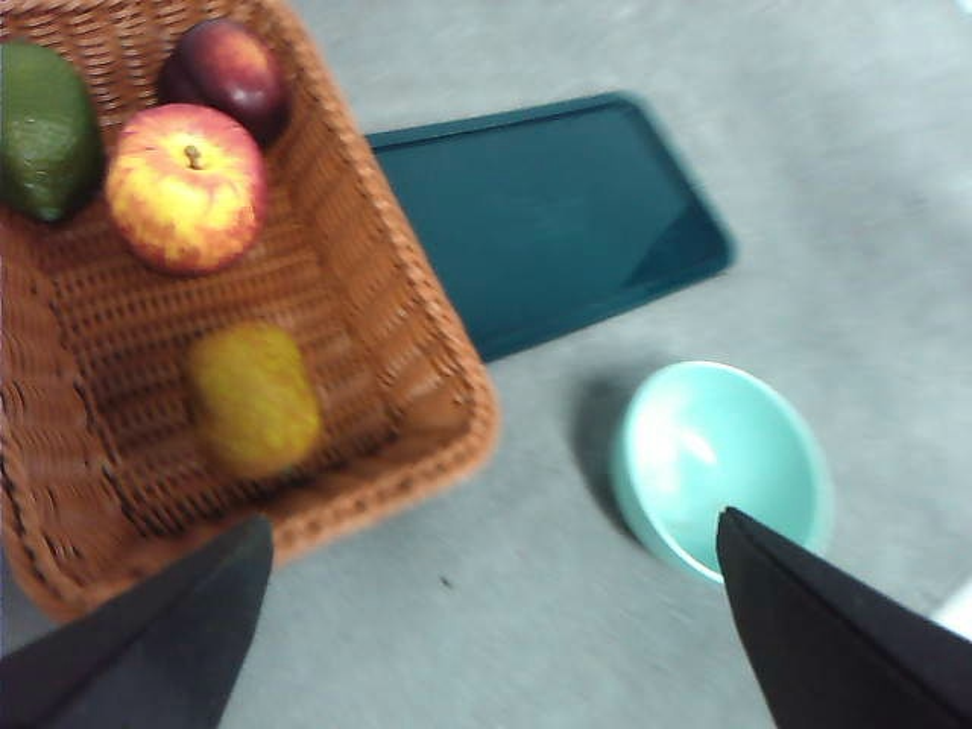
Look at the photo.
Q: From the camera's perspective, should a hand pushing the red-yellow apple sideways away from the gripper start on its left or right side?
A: Right.
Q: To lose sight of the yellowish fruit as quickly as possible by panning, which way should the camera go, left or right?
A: Right.
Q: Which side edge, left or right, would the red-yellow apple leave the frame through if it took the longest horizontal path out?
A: Right.
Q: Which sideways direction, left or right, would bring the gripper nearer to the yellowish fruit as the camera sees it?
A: Left.
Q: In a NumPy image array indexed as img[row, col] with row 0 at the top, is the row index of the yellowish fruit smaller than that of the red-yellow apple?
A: No.
